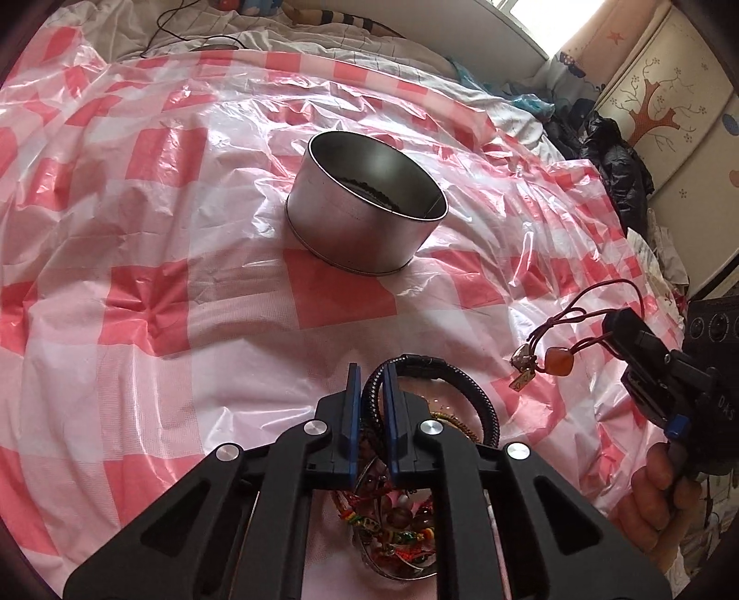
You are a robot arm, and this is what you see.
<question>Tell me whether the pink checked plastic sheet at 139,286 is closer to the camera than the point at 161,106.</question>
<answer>yes</answer>
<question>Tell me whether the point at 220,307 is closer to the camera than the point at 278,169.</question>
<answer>yes</answer>
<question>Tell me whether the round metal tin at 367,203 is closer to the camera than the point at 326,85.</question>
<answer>yes</answer>
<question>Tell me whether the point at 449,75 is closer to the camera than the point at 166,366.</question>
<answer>no</answer>
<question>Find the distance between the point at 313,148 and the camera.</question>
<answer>roughly 162 mm</answer>
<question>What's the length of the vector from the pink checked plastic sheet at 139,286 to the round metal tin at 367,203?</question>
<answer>roughly 132 mm</answer>
